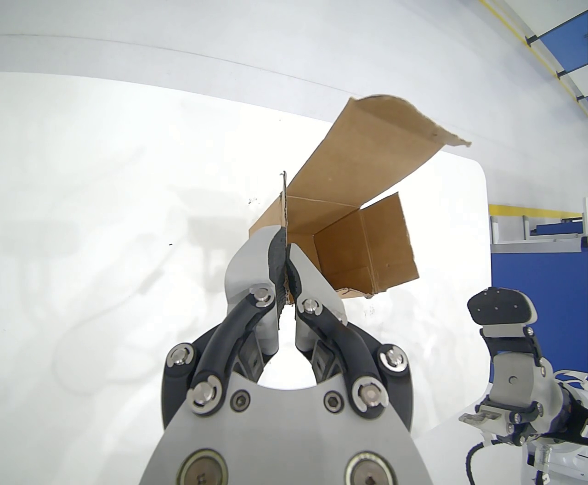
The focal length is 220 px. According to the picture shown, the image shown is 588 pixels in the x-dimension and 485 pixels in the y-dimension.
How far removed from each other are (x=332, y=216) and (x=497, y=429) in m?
0.242

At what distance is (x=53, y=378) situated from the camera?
0.207m

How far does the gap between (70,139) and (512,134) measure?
11.123 ft

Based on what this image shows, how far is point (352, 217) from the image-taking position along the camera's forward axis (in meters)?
0.200

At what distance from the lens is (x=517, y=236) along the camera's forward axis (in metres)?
2.020

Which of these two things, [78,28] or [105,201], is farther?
[78,28]

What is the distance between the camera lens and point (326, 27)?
3.974 ft

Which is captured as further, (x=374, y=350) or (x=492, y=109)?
(x=492, y=109)

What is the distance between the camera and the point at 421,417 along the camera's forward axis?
16.65 inches

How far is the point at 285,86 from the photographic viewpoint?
43.13 inches

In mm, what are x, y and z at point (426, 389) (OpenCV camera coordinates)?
(286, 288, 429)

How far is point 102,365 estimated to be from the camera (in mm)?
226

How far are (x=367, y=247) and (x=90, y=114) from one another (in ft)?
1.060

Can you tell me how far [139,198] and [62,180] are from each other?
7.6cm

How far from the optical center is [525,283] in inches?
32.44

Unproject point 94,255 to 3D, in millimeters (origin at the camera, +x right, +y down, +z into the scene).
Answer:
(-205, 7, 226)

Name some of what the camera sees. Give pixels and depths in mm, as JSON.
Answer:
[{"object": "carton", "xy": [359, 239], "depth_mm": 196}]
